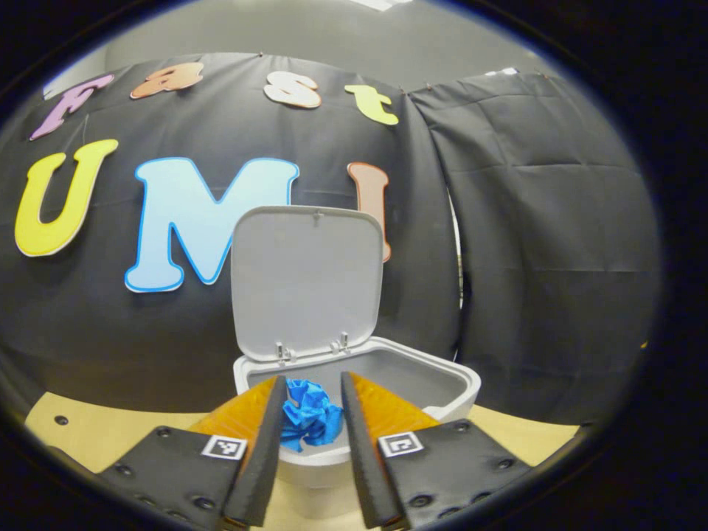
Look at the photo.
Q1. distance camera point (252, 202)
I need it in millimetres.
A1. That's 519 mm.

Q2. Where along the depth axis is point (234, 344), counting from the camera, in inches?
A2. 18.4 in from the camera.

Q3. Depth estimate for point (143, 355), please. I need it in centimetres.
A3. The depth is 33.2 cm.

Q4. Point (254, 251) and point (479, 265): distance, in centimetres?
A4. Close to 87.1 cm.

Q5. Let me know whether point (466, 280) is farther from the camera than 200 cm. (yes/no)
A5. No.

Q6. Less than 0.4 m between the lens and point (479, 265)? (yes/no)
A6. No.

